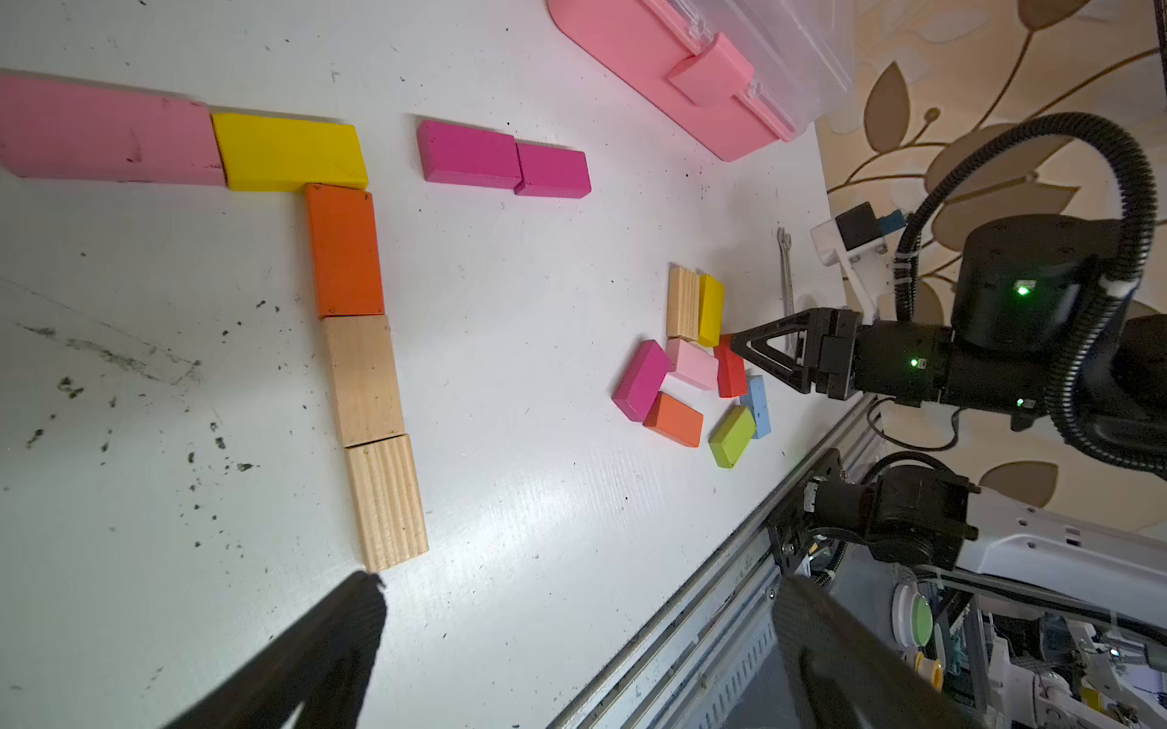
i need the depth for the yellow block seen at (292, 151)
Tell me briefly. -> About 19.1 centimetres from the camera.
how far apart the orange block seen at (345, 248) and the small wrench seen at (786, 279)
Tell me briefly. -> Roughly 48.6 centimetres in a straight line.
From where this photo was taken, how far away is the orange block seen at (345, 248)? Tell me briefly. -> Roughly 20.2 centimetres.
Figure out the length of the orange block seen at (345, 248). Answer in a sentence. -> I make the orange block seen at (345, 248) about 6.0 centimetres.
